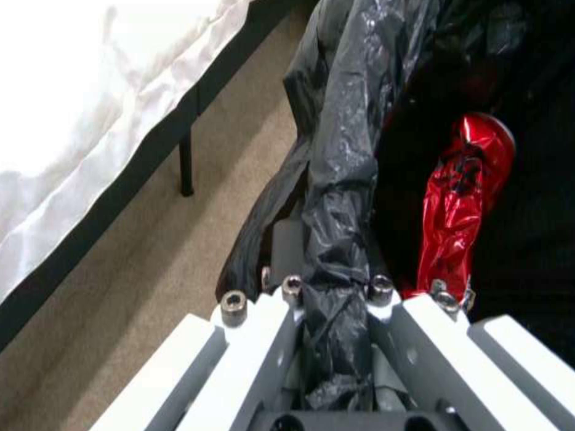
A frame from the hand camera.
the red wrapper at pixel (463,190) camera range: 212mm
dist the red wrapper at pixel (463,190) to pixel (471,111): 42mm
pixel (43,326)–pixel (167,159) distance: 343mm
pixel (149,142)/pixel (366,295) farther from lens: Pixel (149,142)
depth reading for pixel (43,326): 513mm
